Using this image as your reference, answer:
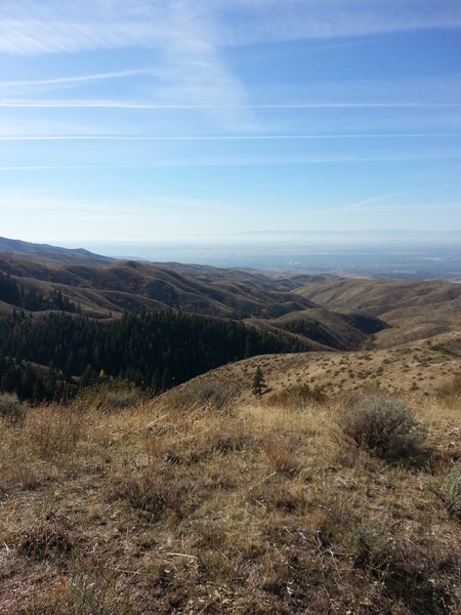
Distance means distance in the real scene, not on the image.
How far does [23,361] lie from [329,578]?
79.1m

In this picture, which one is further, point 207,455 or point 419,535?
point 207,455

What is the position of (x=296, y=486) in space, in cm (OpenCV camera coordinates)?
(82, 221, 457)

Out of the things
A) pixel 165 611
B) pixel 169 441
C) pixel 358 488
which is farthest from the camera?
pixel 169 441

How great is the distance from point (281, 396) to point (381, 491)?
964 centimetres

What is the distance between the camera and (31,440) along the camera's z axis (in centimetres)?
569

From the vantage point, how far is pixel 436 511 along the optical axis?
168 inches

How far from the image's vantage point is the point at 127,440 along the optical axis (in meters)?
6.08

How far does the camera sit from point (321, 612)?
2.87 meters

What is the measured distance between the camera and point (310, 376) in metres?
32.7

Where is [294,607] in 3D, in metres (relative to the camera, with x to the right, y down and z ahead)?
(0.50, 2.36, 2.92)

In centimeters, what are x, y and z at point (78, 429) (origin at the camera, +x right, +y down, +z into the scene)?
(-251, 202, 612)

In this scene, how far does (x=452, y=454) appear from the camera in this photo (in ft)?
19.1

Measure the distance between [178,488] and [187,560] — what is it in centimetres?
120

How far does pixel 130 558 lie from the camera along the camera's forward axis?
11.0ft

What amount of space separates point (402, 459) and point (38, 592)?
4.95 metres

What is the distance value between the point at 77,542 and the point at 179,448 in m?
2.27

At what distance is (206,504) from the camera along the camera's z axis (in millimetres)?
4227

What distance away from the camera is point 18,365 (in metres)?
66.9

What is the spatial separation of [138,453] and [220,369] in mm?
44350

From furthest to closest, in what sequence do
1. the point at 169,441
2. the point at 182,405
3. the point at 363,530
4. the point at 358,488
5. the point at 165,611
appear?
the point at 182,405, the point at 169,441, the point at 358,488, the point at 363,530, the point at 165,611

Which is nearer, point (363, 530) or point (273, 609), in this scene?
point (273, 609)

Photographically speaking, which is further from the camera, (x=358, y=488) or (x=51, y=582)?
(x=358, y=488)
